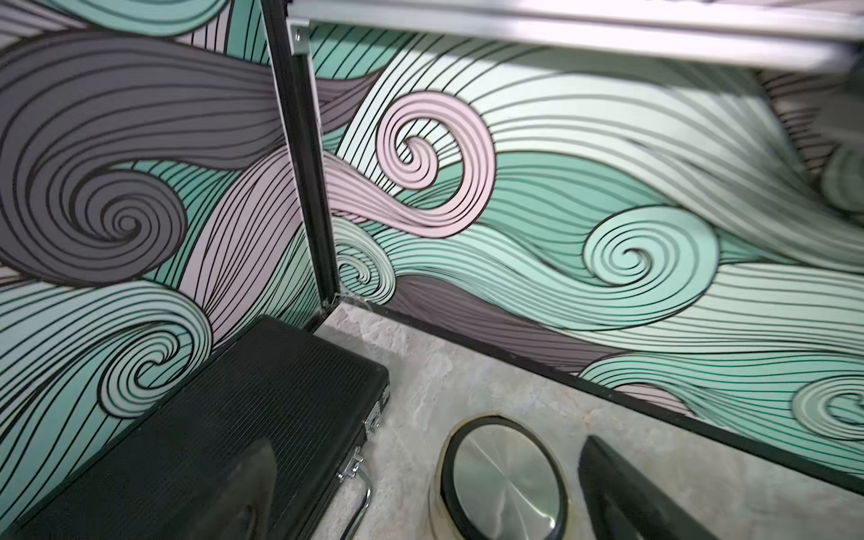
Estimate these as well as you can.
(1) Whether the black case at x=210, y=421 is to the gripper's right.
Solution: No.
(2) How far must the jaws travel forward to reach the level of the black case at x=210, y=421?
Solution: 0.152 m.
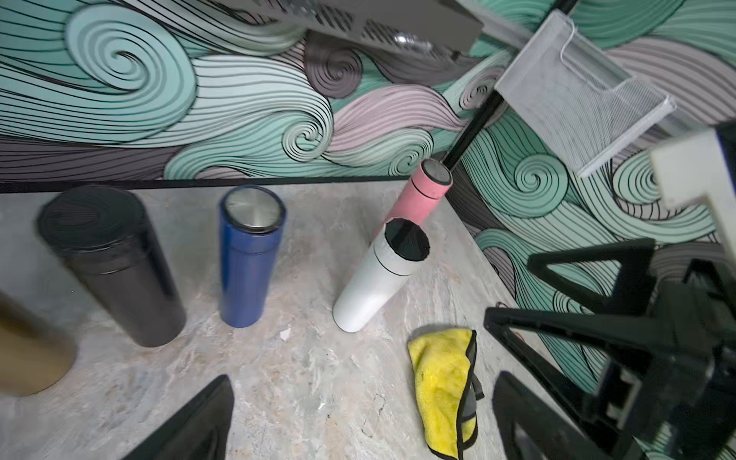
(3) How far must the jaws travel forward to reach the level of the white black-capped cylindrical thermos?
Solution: 0.220 m.
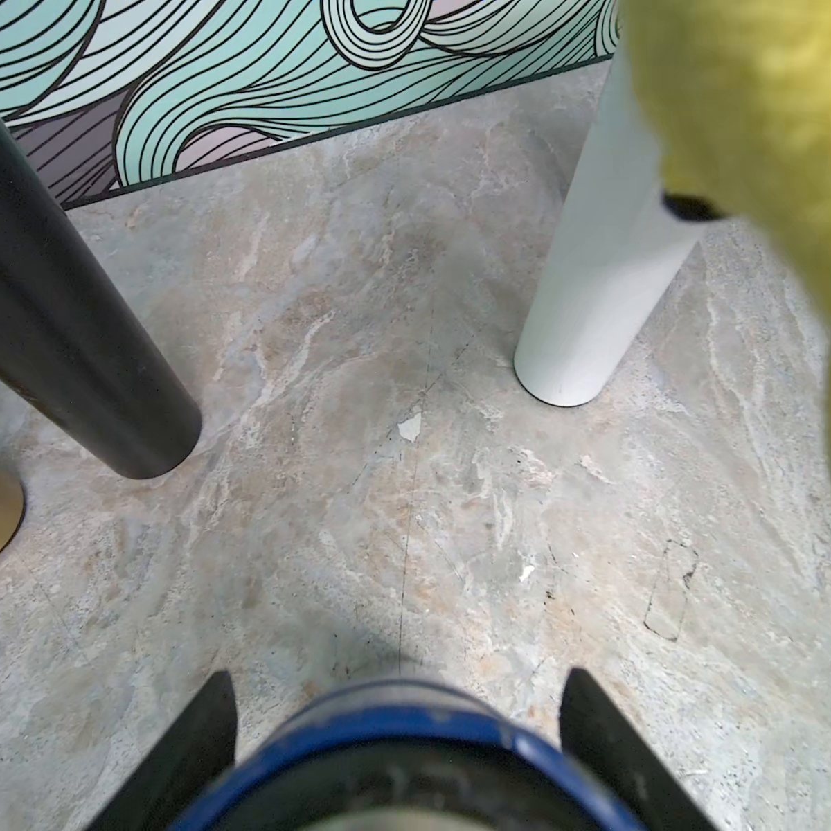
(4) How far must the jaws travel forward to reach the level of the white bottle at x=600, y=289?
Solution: 0.179 m.
